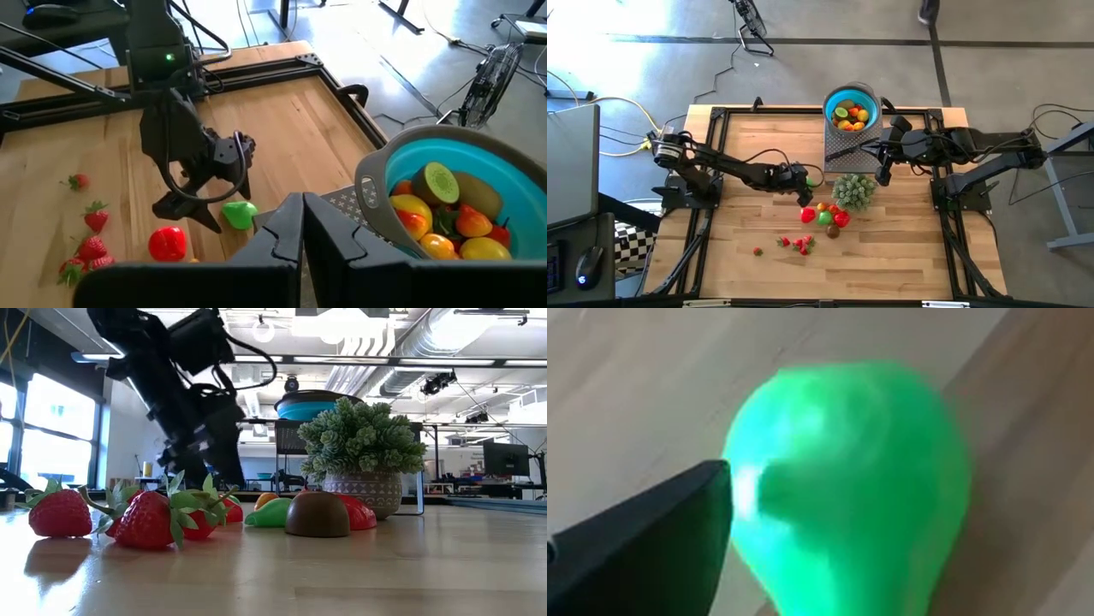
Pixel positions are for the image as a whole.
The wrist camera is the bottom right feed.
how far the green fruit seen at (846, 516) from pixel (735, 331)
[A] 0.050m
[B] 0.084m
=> A
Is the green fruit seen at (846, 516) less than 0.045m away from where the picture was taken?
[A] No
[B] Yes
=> A
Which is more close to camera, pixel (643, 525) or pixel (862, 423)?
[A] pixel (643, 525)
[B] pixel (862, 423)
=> A
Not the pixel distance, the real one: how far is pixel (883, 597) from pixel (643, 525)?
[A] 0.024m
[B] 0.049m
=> B
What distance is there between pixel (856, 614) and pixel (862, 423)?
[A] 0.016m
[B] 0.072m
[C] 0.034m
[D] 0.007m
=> C
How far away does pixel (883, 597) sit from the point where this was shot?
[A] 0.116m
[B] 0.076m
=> A
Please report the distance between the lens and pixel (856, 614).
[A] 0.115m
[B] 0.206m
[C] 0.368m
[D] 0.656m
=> A
